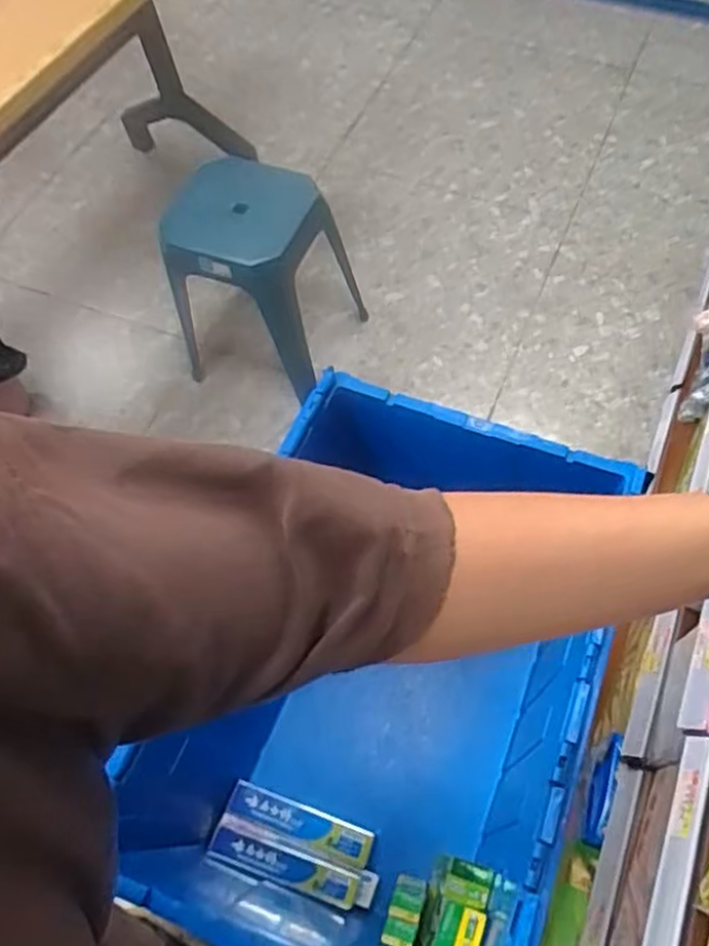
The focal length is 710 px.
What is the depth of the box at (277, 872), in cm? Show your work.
Opposite edges: (209, 841), (358, 895)
True size ≈ 19.1 cm
Apparent size = √((358 − 209)² + (895 − 841)²) = 158 px
Distance from the camera = focal length × true size / apparent size = 710 × 19.1 / 158 = 85.8 cm
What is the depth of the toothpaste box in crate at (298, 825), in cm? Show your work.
Opposite edges: (229, 797), (370, 854)
True size ≈ 19.5 cm
Apparent size = √((370 − 229)² + (854 − 797)²) = 152 px
Distance from the camera = focal length × true size / apparent size = 710 × 19.5 / 152 = 91.1 cm
